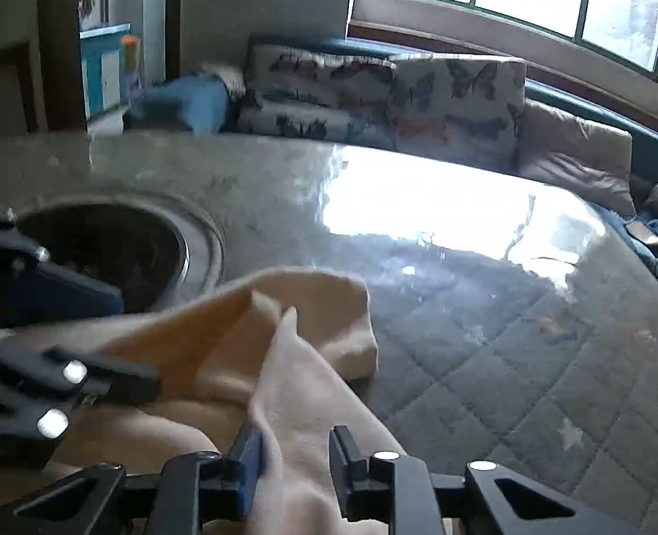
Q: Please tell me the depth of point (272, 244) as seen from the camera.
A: Roughly 35cm
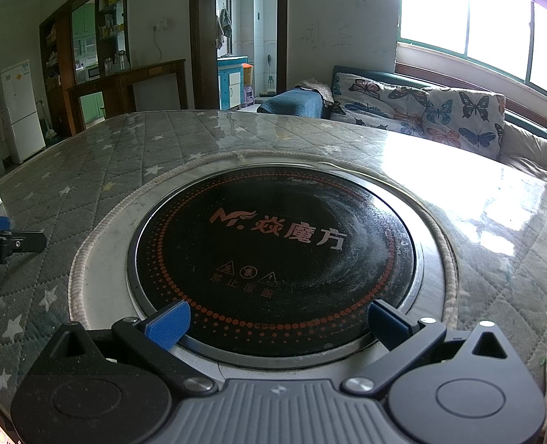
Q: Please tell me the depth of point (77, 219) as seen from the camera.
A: Roughly 23cm
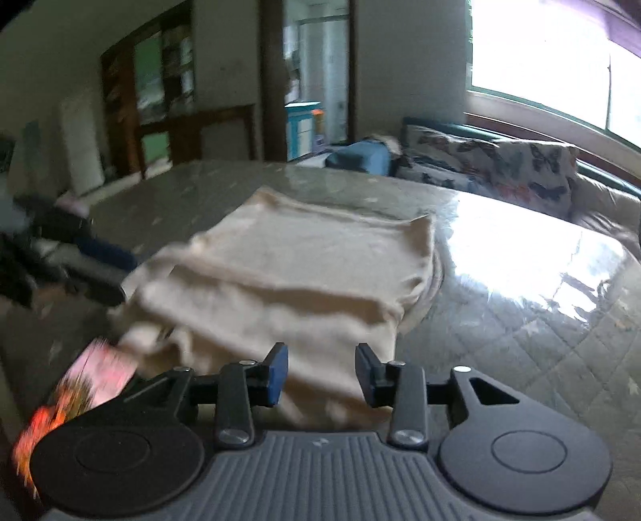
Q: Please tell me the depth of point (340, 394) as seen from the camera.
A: Roughly 16cm
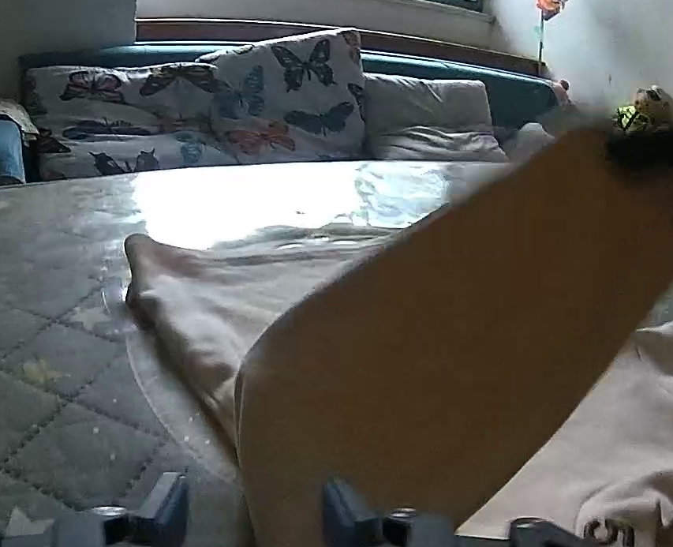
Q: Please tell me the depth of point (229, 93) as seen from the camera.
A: Roughly 182cm
